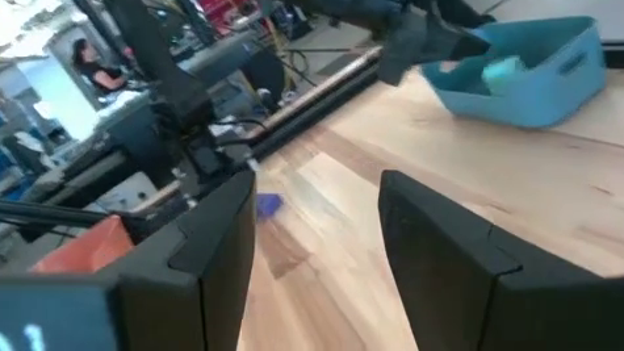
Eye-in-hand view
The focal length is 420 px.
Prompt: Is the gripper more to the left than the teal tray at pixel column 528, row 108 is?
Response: Yes

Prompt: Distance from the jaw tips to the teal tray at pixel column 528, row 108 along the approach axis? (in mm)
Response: Roughly 258 mm

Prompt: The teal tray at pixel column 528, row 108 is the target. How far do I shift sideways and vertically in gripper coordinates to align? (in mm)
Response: Right 215 mm, down 69 mm

